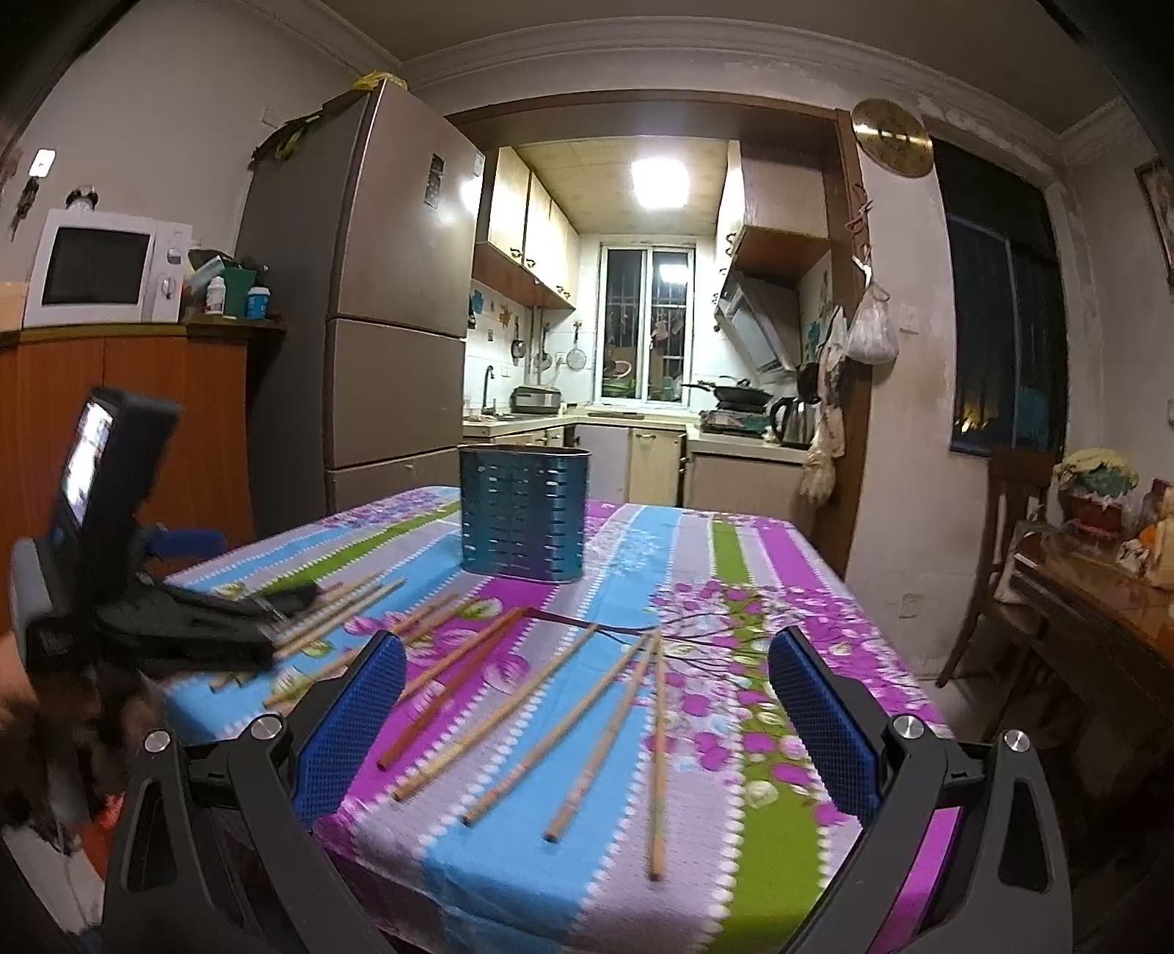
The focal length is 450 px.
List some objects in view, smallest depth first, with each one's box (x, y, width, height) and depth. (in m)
- wooden chopstick: [544, 635, 116, 207]; 0.187 m
- wooden chopstick: [647, 635, 20, 246]; 0.193 m
- wooden chopstick: [392, 624, 206, 177]; 0.208 m
- wooden chopstick: [376, 608, 149, 163]; 0.359 m
- blue metal utensil holder: [459, 445, 131, 138]; 0.471 m
- gray refrigerator: [237, 82, 247, 454]; 0.834 m
- white plastic bag: [846, 281, 53, 84]; 1.118 m
- range hood: [715, 272, 86, 113]; 2.010 m

